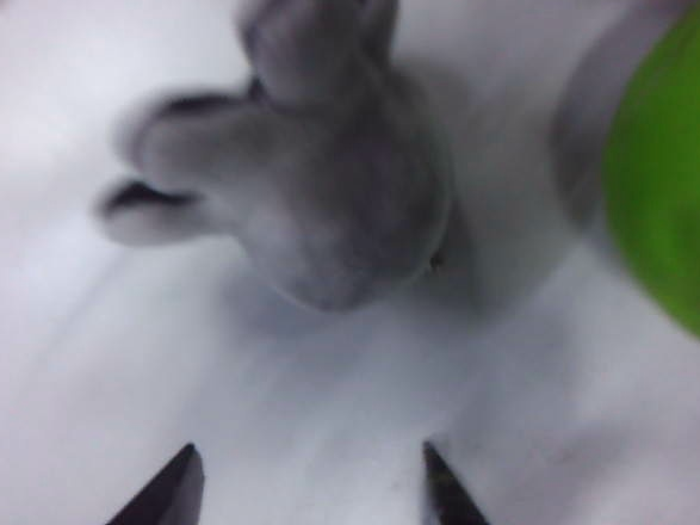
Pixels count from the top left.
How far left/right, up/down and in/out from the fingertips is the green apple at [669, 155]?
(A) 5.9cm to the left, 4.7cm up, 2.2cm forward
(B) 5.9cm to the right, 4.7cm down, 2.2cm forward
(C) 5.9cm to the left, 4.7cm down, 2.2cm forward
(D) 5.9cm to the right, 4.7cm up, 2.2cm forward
(D)
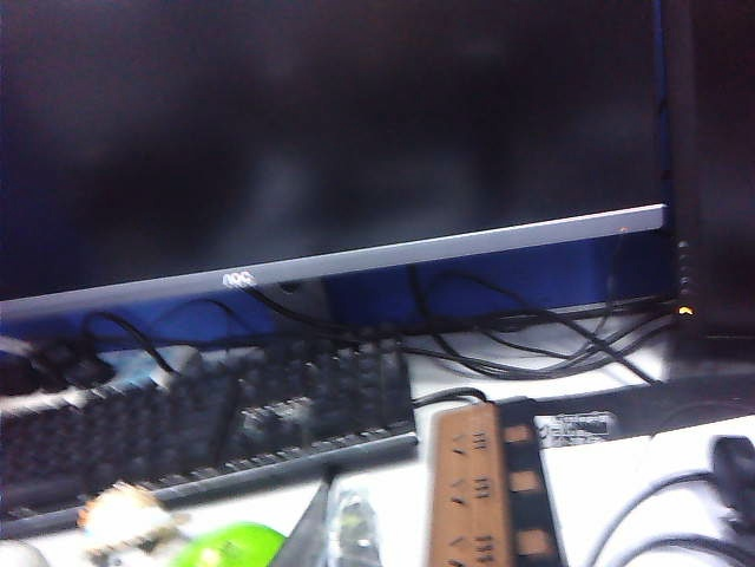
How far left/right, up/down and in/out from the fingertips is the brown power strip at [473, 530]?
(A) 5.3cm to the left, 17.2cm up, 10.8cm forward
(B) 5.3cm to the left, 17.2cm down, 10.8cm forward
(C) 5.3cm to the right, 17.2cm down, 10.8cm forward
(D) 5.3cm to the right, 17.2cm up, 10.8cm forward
(C)
